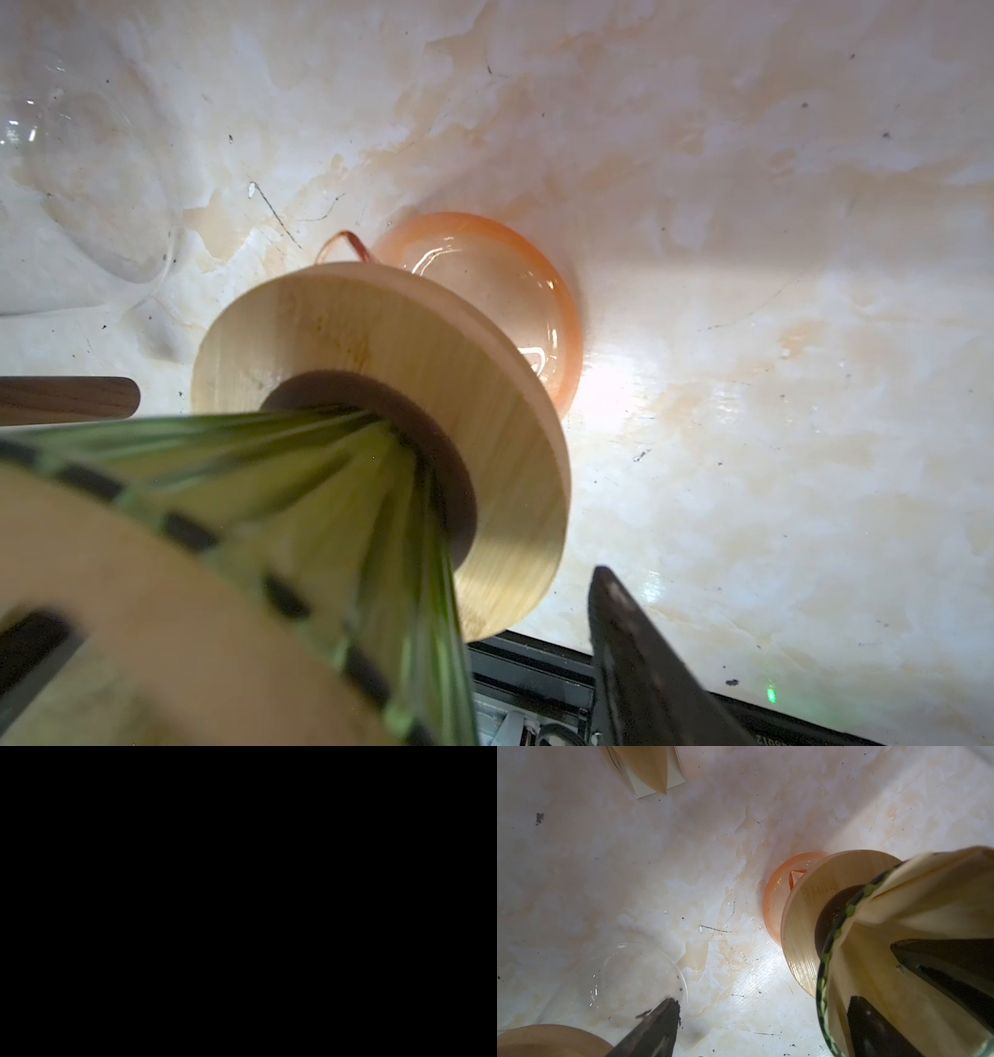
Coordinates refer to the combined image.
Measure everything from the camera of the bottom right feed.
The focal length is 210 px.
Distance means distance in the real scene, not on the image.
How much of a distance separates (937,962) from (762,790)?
0.616 feet

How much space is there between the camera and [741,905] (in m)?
0.23

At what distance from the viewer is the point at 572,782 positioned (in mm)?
204

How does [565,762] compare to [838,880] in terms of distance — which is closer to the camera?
[838,880]

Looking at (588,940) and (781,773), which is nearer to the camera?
(781,773)

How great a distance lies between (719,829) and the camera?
0.696 feet

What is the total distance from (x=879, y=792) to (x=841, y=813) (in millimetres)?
45

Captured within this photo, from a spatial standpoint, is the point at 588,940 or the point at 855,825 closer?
the point at 855,825

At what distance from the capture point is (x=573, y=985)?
24.5 centimetres

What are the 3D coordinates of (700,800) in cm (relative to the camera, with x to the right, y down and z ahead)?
(-4.4, -9.4, 20.7)

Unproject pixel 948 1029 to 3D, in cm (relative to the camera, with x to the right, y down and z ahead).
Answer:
(10.0, 5.9, 9.7)

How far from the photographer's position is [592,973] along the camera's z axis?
242mm

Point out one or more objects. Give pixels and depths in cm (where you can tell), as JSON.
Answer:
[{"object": "dripper", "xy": [802, 922], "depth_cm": 12.8}, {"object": "tan paper coffee filter", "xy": [927, 909]}]

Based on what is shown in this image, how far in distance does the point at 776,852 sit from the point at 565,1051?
20.1 centimetres

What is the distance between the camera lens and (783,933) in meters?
0.13

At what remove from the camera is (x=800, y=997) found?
250mm

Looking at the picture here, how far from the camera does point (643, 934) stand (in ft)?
0.77

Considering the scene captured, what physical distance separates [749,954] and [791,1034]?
113 mm
